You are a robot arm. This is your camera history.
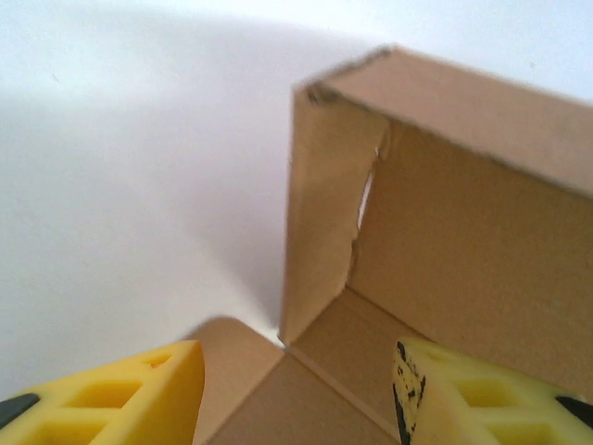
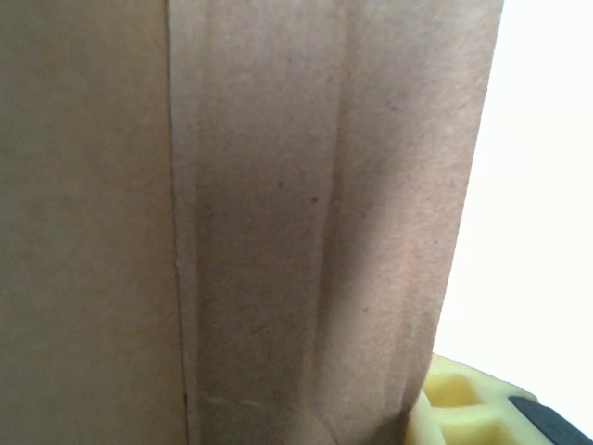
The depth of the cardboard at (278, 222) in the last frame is 5.8 cm.
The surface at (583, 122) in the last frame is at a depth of 19.1 cm.
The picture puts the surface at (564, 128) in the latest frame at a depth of 19.4 cm.
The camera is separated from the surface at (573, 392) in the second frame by 18.9 cm.
